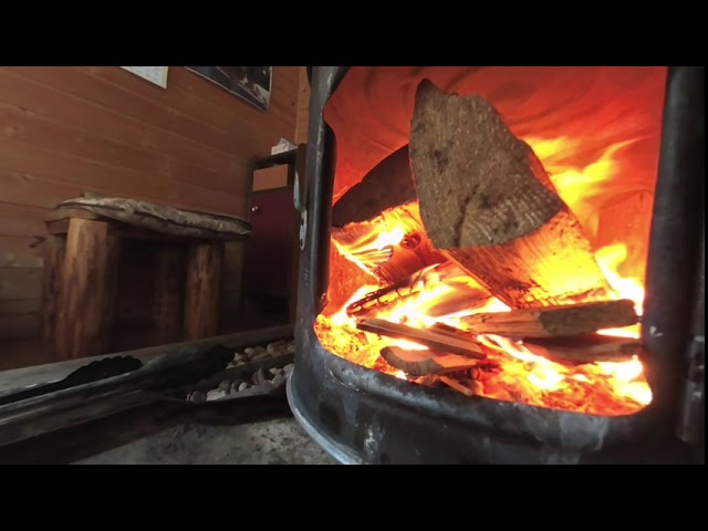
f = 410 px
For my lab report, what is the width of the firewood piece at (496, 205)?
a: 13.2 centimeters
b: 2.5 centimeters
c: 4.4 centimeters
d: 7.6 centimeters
a
